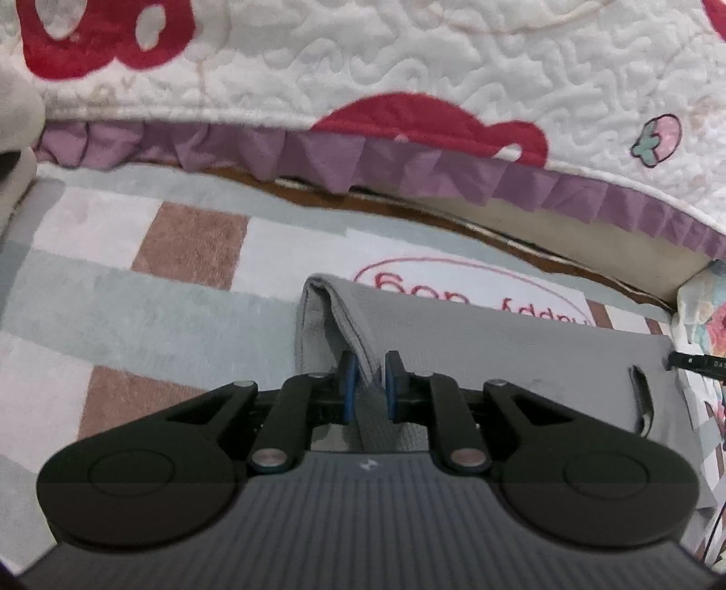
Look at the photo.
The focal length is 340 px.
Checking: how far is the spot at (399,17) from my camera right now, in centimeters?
17.5
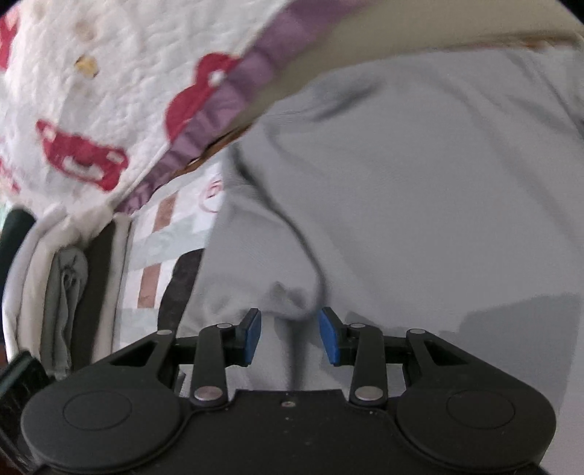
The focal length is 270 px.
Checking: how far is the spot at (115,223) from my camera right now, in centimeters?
49.7
